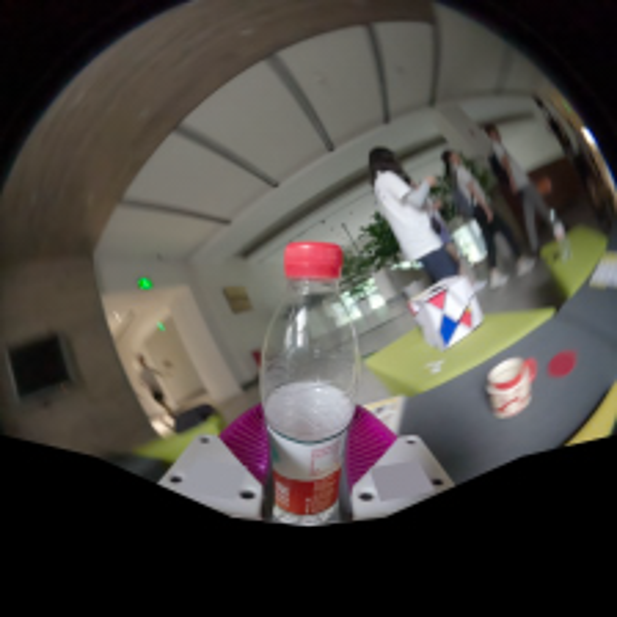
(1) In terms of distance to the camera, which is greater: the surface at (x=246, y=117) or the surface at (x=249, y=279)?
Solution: the surface at (x=249, y=279)
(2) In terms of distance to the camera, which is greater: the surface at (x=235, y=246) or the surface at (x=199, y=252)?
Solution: the surface at (x=235, y=246)
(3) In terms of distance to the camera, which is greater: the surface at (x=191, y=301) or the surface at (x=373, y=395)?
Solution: the surface at (x=191, y=301)
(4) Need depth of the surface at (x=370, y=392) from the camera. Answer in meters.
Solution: approximately 1.80 m
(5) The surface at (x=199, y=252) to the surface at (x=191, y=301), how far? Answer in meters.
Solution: approximately 1.09 m
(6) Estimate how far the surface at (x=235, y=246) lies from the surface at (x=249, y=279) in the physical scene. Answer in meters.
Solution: approximately 1.15 m
